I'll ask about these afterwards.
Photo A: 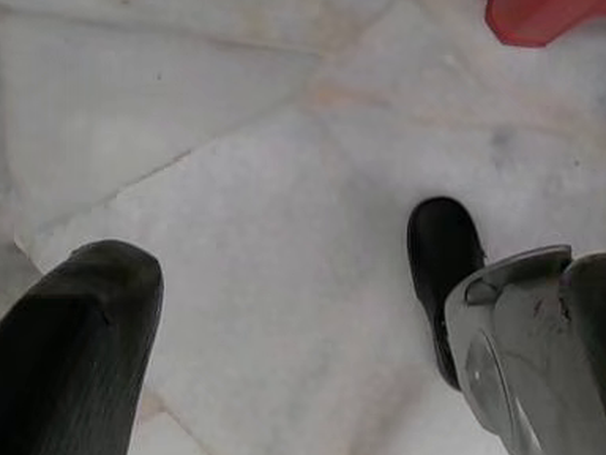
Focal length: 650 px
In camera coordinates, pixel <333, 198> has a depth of 64.2 centimetres.
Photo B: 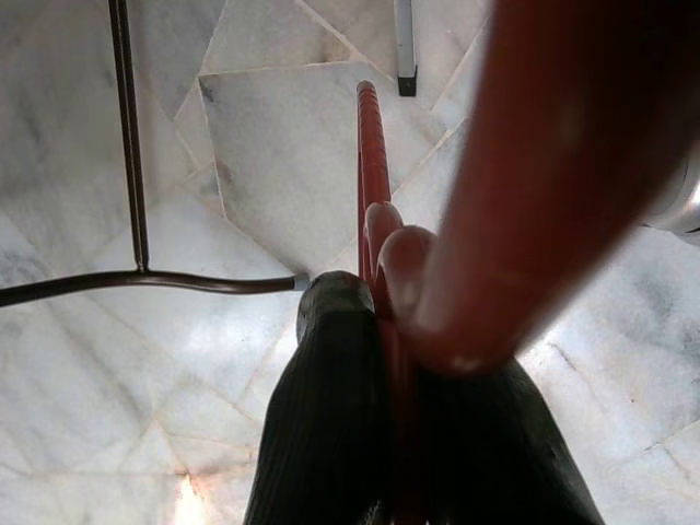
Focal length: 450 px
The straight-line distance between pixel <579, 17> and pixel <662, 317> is 64.3 centimetres.
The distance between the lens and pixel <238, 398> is 78.2 centimetres.
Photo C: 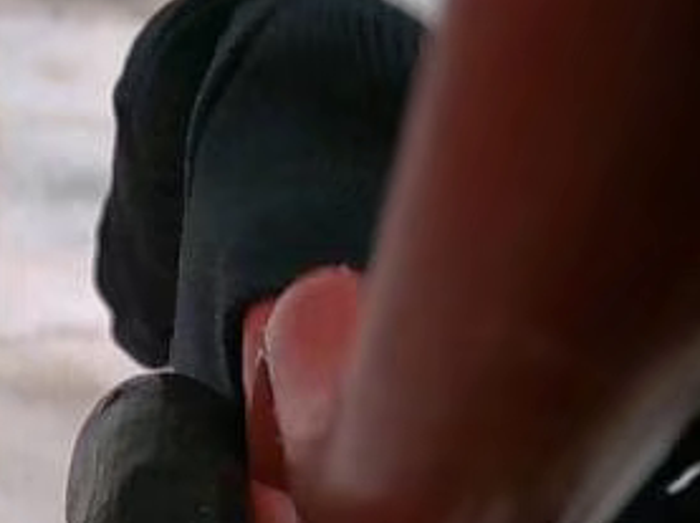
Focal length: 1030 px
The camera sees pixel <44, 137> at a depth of 95.8 centimetres.
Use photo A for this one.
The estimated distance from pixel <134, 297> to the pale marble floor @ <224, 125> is 57.4 centimetres.
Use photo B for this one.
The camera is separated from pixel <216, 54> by 58.5 centimetres.
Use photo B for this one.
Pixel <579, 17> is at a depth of 7.9 centimetres.
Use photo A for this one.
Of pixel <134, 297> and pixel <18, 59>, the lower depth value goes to pixel <134, 297>.
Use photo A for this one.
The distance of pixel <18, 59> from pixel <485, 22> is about 47.1 centimetres.
